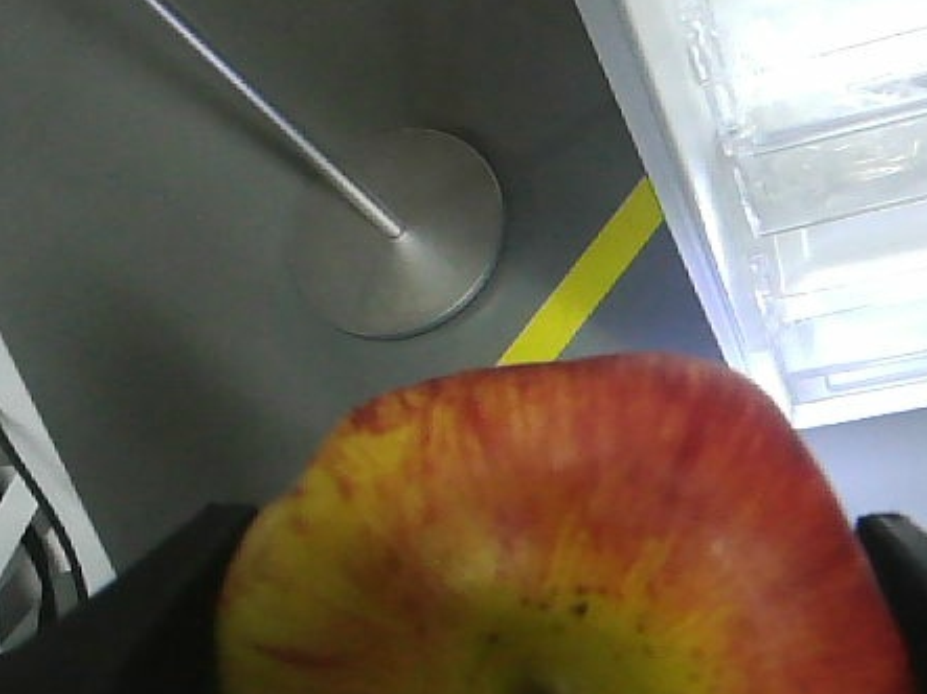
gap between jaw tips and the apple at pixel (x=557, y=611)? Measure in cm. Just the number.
3.1
